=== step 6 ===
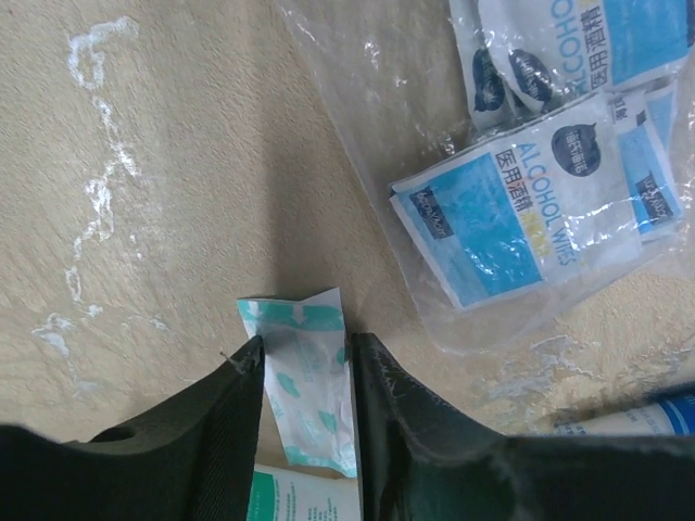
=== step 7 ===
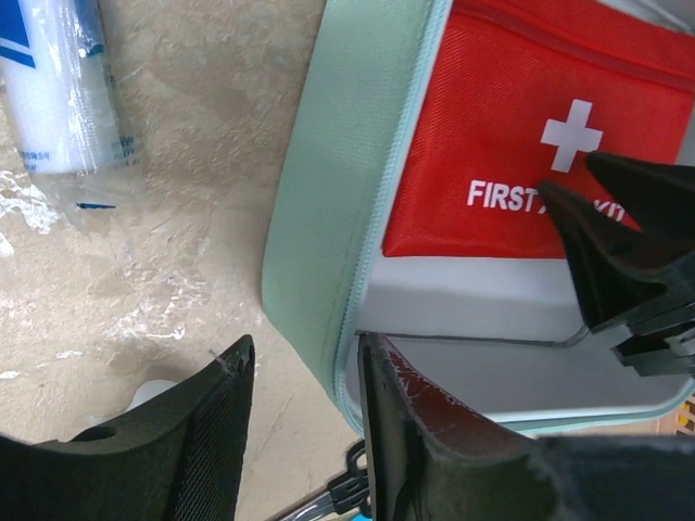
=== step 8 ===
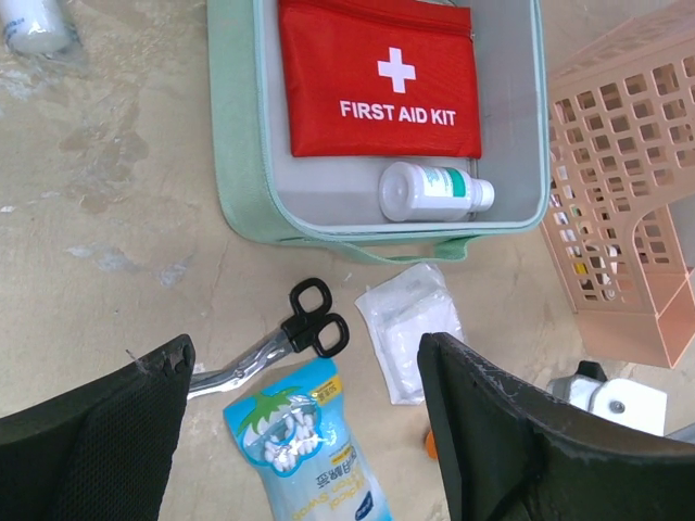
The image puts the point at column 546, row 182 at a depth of 383 millimeters.
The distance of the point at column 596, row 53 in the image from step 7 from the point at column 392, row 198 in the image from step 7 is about 169 millimeters.
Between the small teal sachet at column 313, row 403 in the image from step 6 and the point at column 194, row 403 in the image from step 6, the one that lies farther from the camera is the small teal sachet at column 313, row 403 in the image from step 6.
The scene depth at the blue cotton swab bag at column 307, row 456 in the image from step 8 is 330 millimeters.
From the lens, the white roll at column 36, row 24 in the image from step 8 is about 241 millimeters away.
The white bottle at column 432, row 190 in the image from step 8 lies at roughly 354 millimeters from the camera.
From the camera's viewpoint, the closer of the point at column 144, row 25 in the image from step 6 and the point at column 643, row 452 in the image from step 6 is the point at column 643, row 452 in the image from step 6.
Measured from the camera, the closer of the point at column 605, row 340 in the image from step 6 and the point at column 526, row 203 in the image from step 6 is the point at column 526, row 203 in the image from step 6.
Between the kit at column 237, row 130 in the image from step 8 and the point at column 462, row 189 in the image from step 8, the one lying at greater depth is the point at column 462, row 189 in the image from step 8.
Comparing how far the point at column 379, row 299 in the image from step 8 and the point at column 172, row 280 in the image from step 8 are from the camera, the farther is the point at column 379, row 299 in the image from step 8.
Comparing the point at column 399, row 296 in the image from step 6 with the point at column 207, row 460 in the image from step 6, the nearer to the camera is the point at column 207, row 460 in the image from step 6.
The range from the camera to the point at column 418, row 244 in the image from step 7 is 226 millimeters.
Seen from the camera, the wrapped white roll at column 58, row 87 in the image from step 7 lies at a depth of 136 millimeters.
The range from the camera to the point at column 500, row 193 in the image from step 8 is 415 millimeters.
